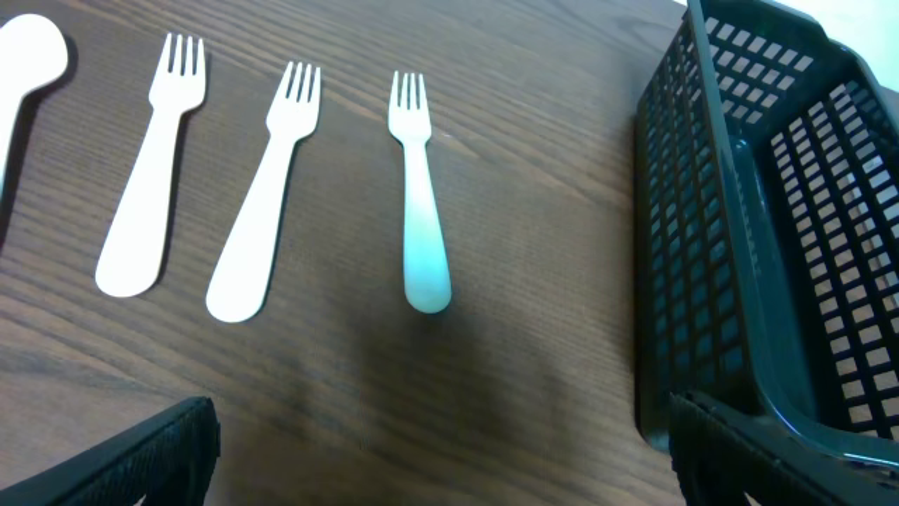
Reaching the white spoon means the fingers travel 0.22 meters left, 0.07 meters up and 0.19 meters forward.
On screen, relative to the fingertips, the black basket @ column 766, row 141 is higher.
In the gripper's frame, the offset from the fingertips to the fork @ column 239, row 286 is 0.09 meters left, 0.03 meters down and 0.10 meters forward.
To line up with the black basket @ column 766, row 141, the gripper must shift right.
